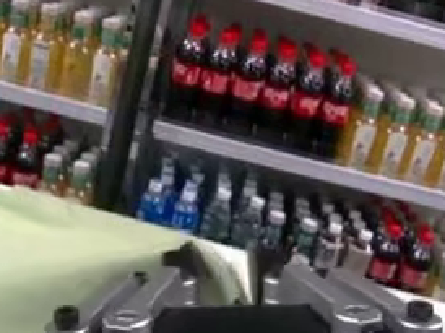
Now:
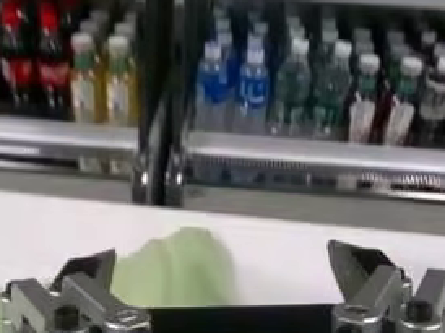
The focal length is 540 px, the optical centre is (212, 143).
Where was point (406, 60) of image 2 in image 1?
[306, 220]
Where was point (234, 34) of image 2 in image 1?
[176, 178]
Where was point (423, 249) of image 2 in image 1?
[239, 255]
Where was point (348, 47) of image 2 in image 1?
[261, 201]
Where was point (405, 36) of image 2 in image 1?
[309, 204]
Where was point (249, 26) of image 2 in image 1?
[188, 174]
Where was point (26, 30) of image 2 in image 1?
[10, 142]
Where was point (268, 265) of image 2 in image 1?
[149, 242]
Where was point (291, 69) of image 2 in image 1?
[215, 210]
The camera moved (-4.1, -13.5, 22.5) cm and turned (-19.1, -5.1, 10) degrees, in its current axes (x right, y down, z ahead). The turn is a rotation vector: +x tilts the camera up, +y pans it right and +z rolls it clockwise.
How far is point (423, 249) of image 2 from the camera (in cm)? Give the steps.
Same point in image 1: (239, 255)
Lens distortion: small
With the camera's turn undone = (239, 255) rotated by (19.1, 5.1, -10) degrees = (290, 63)
Disparity in y = 63 - 249 = -186 px
Pixels from centre = 63 - 143 = -80 px
Depth = (focal length × move down - pixels from centre × move ahead) / disparity = (540 × (-13.5) - (-80) × 22.5) / (-186) = (-7290 - (-1800)) / (-186) = -5490 / (-186) = 29.5 cm
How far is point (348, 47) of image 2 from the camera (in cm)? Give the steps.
Same point in image 1: (261, 201)
Lens distortion: small
With the camera's turn undone = (261, 201) rotated by (19.1, 5.1, -10) degrees = (305, 5)
Disparity in x = 305 - 348 = -43 px
Pixels from centre = 305 - 212 = 93 px
Depth = (focal length × move right - pixels from centre × move ahead) / disparity = (540 × (-4.1) - 93 × 22.5) / (-43) = (-2214 - 2092.5) / (-43) = -4306.5 / (-43) = 100.2 cm
